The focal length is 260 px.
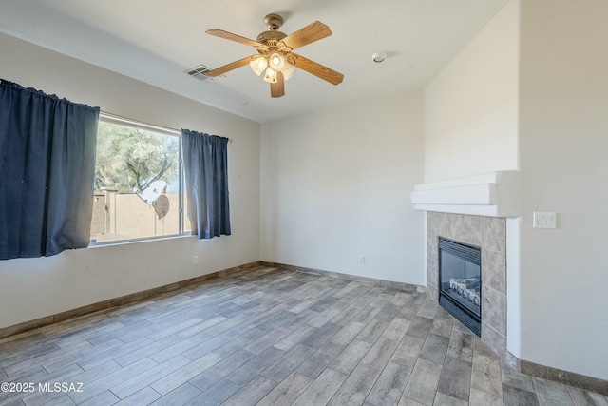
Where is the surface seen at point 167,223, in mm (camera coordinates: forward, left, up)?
(3932, 2056, -315)

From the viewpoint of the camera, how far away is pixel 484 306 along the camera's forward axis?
244cm

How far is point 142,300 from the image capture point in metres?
3.45

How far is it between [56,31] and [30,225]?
1877mm

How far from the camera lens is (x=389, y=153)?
13.2 feet

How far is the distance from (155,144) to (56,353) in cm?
264

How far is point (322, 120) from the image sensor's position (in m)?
4.64

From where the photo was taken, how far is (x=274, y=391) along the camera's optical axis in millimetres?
1818

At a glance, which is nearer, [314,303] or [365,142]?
[314,303]

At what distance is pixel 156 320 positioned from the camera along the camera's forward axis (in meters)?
2.90

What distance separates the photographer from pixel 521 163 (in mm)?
2004

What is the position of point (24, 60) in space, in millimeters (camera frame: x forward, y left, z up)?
(2578, 2767, 1409)

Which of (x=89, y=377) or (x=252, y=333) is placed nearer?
(x=89, y=377)

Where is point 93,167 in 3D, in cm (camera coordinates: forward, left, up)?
(300, 242, 40)

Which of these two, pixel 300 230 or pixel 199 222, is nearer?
pixel 199 222

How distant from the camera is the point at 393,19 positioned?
91.0 inches

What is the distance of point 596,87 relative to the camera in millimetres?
1849

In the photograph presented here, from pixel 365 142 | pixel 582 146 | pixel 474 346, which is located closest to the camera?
pixel 582 146

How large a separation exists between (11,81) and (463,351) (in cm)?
489

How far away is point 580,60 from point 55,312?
5.23 metres

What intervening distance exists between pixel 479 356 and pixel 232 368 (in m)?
2.08

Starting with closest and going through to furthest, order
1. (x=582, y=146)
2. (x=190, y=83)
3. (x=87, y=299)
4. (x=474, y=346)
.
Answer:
(x=582, y=146), (x=474, y=346), (x=87, y=299), (x=190, y=83)

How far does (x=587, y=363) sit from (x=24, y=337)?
15.6ft
